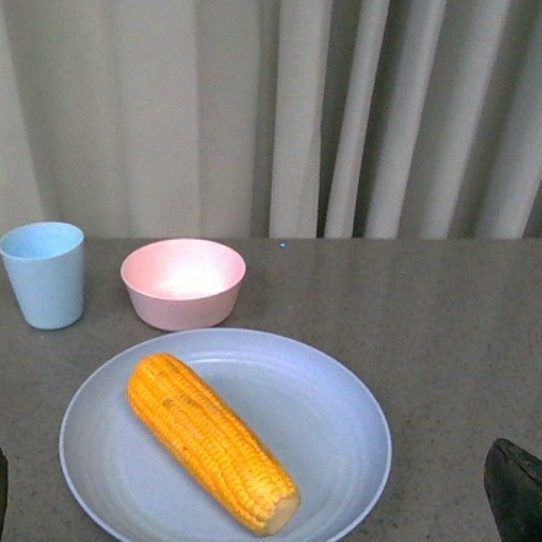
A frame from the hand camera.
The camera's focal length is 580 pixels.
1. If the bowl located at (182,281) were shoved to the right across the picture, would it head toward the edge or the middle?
The middle
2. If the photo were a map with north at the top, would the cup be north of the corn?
Yes
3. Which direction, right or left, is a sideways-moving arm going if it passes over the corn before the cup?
Left
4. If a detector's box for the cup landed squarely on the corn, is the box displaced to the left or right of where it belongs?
Right
